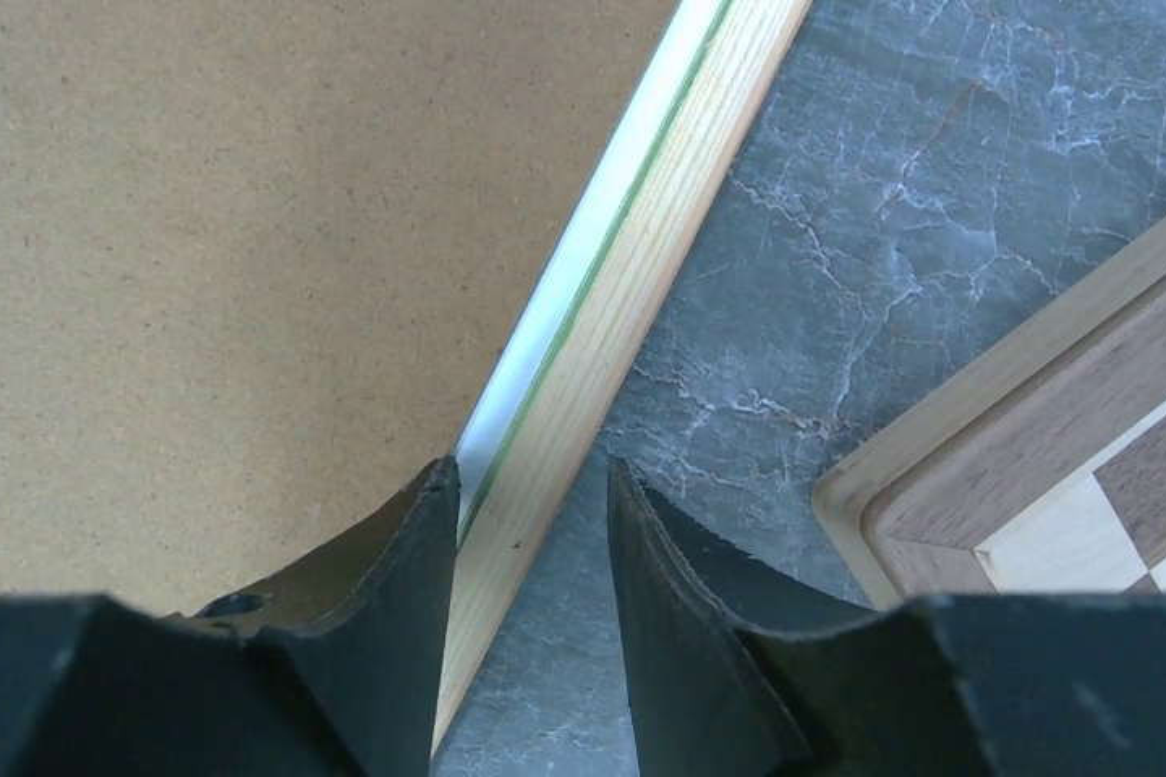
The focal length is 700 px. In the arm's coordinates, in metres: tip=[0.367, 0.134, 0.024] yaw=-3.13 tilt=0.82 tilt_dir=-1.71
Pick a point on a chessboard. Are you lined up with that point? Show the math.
Chessboard: at (1038, 484)
Going straight down, the gripper lands at: (530, 469)
Gap right in the picture ≈ 0.114 m
Gap up in the picture ≈ -0.004 m
Picture right, in the arm's axes = (cos(yaw), sin(yaw)) = (cos(-3.13), sin(-3.13)) = (-1.000, -0.012)
Picture up, in the arm's axes = (-sin(yaw), cos(yaw)) = (0.012, -1.000)
Move = gap right × picture right + gap up × picture up = 0.114 × (-1.000, -0.012) + (-0.004) × (0.012, -1.000) = (-0.114, 0.003) m
Goal = tip + move = (0.367, 0.134) + (-0.114, 0.003) = (0.253, 0.137) m
Length of the move = √((-0.114)² + 0.003²) = 0.114 m
Lined up (within 0.02 m)? 0.114 ≥ 0.02, so no
